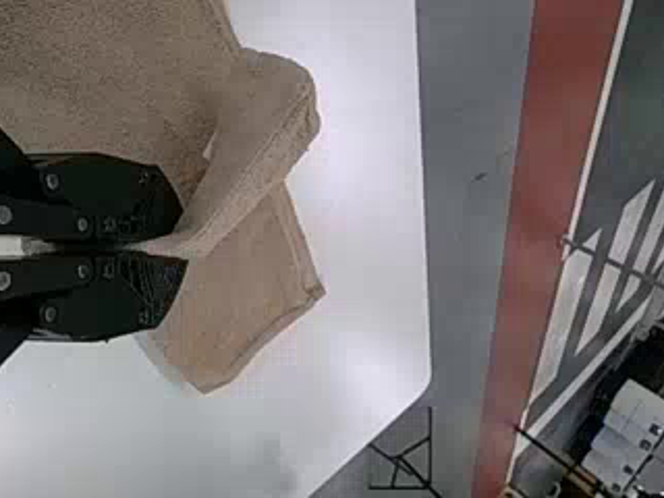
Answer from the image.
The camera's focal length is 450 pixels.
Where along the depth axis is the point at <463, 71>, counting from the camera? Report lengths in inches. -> 68.4in
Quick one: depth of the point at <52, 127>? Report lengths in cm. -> 27.8cm
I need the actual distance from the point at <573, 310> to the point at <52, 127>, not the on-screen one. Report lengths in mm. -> 4540mm
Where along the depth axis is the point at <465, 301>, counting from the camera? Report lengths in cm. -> 266.0cm
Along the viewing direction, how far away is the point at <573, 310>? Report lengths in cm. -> 408.1cm
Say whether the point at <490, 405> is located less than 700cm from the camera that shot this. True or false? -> true
